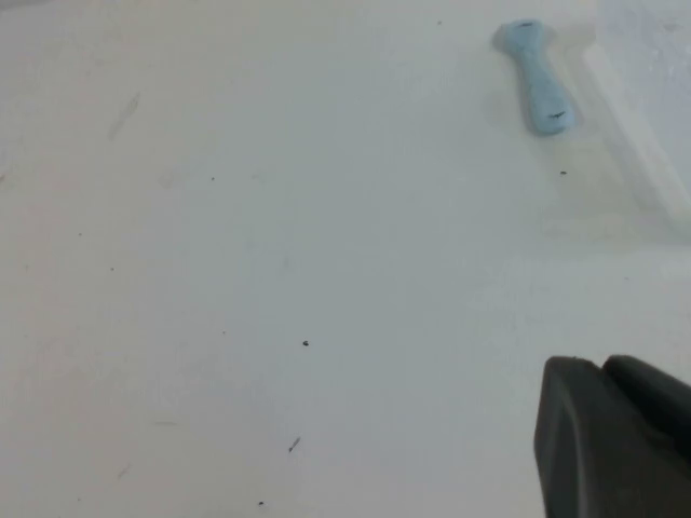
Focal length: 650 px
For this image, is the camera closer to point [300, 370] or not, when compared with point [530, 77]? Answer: yes
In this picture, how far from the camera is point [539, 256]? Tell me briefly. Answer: Point [539, 256] appears at a camera distance of 31.4 cm.
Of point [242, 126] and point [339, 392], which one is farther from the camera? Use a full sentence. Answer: In terms of distance to the camera, between point [339, 392] and point [242, 126] the larger belongs to point [242, 126].
